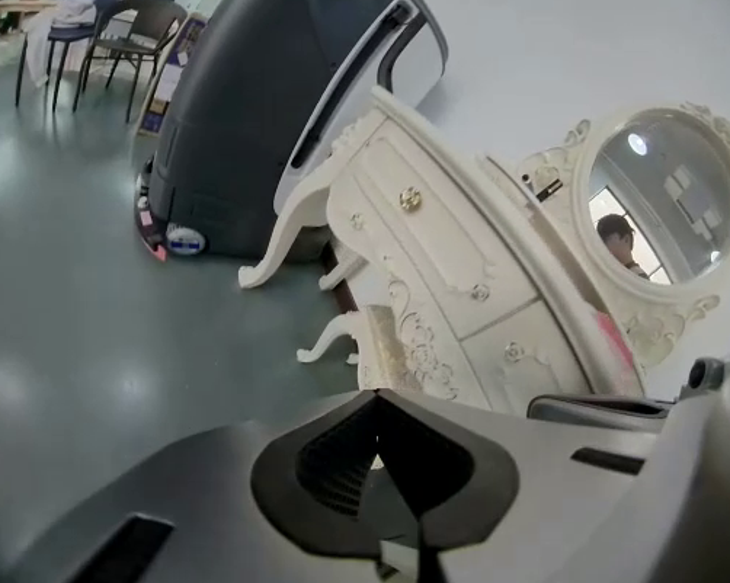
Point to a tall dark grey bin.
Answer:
(261, 92)

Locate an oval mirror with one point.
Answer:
[666, 194]

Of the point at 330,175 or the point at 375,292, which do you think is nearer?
the point at 330,175

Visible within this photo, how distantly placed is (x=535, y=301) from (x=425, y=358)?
0.524 feet

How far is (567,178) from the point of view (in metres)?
0.41

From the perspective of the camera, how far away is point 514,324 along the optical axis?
0.752ft

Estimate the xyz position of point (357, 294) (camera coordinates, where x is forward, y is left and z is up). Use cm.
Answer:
(97.9, 3.6, -1.3)

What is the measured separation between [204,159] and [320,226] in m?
0.50

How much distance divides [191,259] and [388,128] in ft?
2.53

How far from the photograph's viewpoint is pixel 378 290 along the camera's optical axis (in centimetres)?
88.9

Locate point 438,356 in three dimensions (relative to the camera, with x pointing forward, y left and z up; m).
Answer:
(0.286, -0.100, -0.090)

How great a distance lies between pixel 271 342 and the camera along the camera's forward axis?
73.5 centimetres

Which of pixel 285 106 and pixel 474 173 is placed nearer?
pixel 474 173

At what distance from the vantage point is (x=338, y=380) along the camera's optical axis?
815 mm

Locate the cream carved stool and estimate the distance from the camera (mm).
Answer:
(381, 346), 471 mm

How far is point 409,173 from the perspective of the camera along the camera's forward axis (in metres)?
0.30

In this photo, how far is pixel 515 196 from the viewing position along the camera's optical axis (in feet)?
1.41

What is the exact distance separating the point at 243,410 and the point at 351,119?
900mm

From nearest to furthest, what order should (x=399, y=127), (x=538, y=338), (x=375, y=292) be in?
(x=538, y=338), (x=399, y=127), (x=375, y=292)

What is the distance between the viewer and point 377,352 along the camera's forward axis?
47.0 cm
